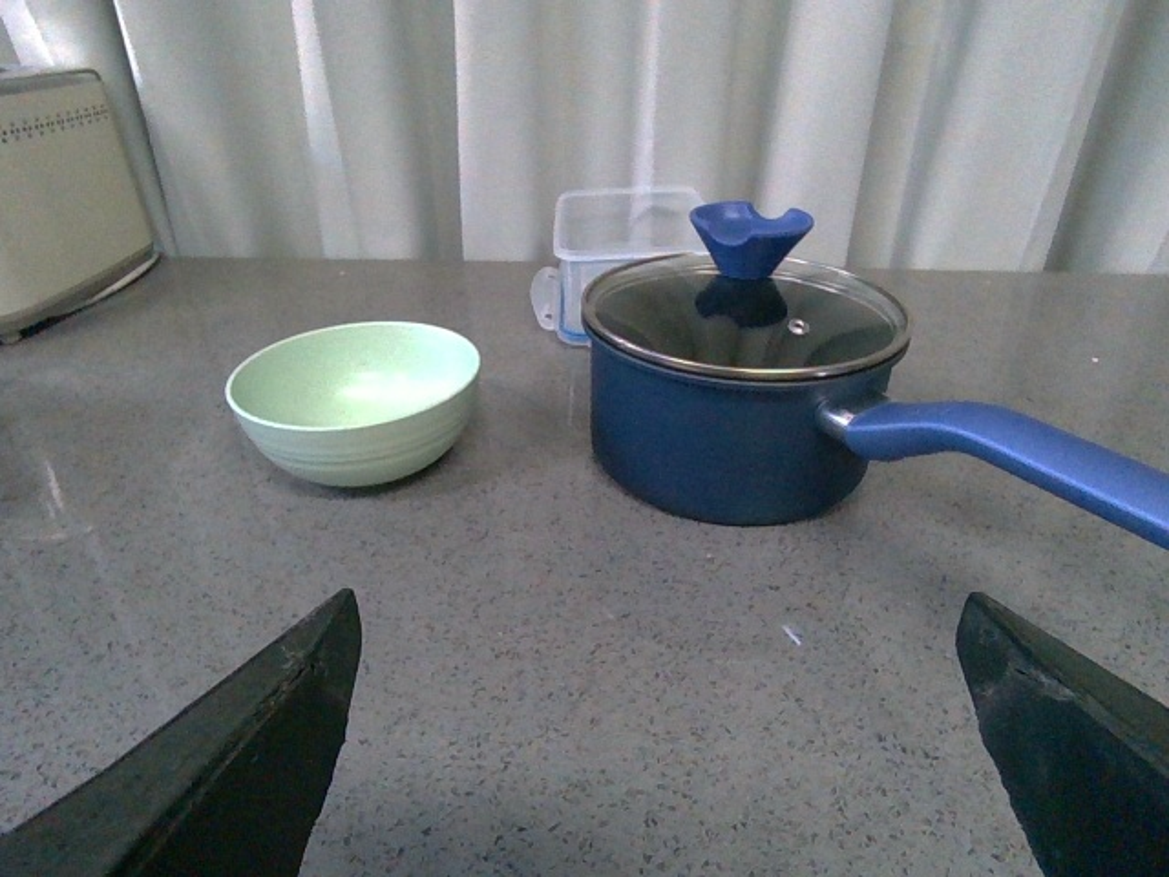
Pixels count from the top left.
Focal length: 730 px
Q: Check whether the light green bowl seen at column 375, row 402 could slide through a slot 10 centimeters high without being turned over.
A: yes
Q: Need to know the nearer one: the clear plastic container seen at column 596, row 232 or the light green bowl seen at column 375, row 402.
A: Closer: the light green bowl
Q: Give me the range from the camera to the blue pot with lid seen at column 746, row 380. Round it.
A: The camera is 32 centimeters from the blue pot with lid seen at column 746, row 380.
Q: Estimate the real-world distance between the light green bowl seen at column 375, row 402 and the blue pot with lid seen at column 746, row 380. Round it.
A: About 24 centimeters, straight-line.
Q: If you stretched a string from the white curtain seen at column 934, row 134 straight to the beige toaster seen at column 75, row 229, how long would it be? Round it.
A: Just about 78 centimeters.
